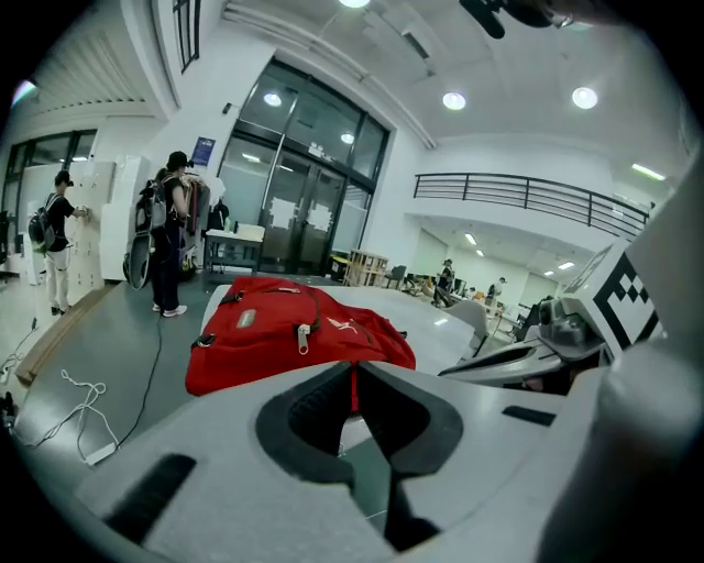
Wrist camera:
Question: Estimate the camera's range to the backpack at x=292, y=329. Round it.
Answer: 0.2 m

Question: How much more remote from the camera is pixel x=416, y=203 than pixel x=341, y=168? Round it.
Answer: 1.1 m

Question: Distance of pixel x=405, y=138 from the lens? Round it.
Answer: 3.7 m

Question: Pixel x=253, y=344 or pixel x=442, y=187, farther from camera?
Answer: pixel x=442, y=187

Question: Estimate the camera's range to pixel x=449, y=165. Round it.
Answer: 3.7 m

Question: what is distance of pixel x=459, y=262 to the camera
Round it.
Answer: 5.8 m

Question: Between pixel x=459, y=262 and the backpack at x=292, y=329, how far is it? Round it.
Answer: 7.0 m

